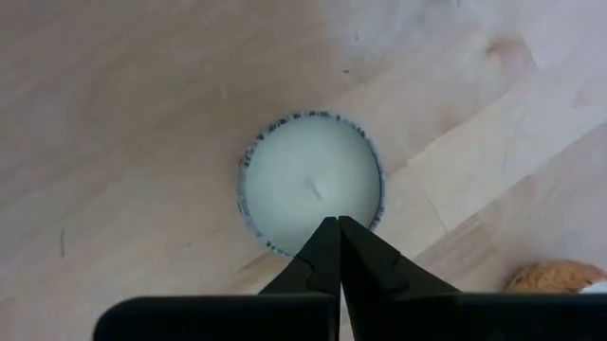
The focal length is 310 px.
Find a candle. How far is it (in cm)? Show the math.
Location: (310, 180)
Edges: (239, 203), (376, 156)
Span in the image = sqrt((376 - 239)**2 + (203 - 156)**2) = 145 px
Real span ~ 6.8 cm
Distance from the camera = focal length * real span / span in the image = 310 * 6.8 / 145 = 14.5 cm
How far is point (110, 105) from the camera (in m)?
0.135
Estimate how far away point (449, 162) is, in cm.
16.4
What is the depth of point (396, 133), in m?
0.159
